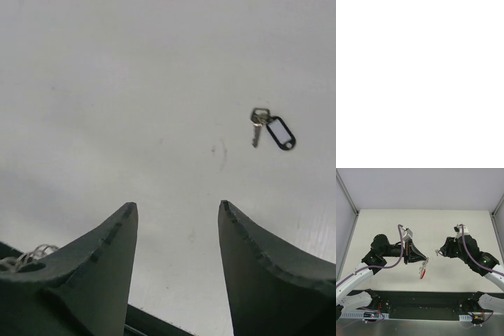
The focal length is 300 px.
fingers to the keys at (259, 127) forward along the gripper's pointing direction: 8 inches
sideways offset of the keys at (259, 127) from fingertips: 4 inches right
